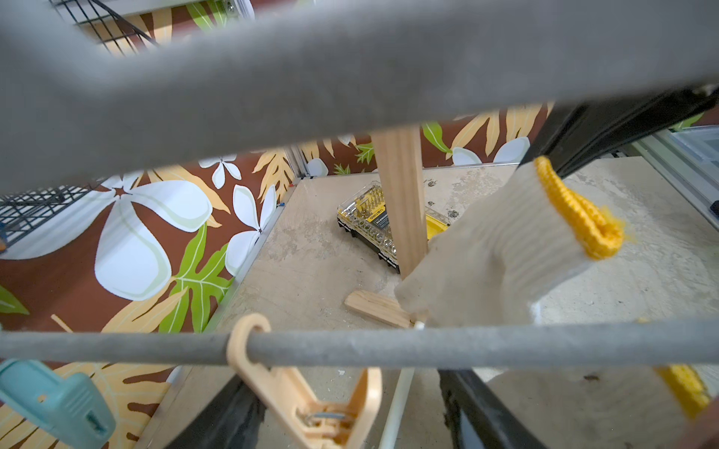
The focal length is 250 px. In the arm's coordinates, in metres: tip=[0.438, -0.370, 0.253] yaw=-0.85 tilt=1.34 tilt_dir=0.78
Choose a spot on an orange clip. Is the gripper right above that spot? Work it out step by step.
Orange clip: at (323, 424)
Where the gripper would land: below the picture
Gap right in the picture ≈ -0.009 m
Gap up in the picture ≈ -0.019 m (measured parallel to the ground, though from here the point appears above the landing spot)
Picture right, in the arm's axes = (cos(yaw), sin(yaw)) = (cos(-0.85), sin(-0.85)) = (0.660, -0.751)
Picture up, in the arm's axes = (-sin(yaw), cos(yaw)) = (0.751, 0.660)
Move = gap right × picture right + gap up × picture up = -0.009 × (0.660, -0.751) + (-0.019) × (0.751, 0.660) = (-0.020, -0.006) m
New position = tip + move = (0.438, -0.370) + (-0.020, -0.006) = (0.418, -0.376) m
Distance to move = √((-0.020)² + (-0.006)²) = 0.021 m
Lined up (within 0.02 m)? 0.021 ≥ 0.02, so no
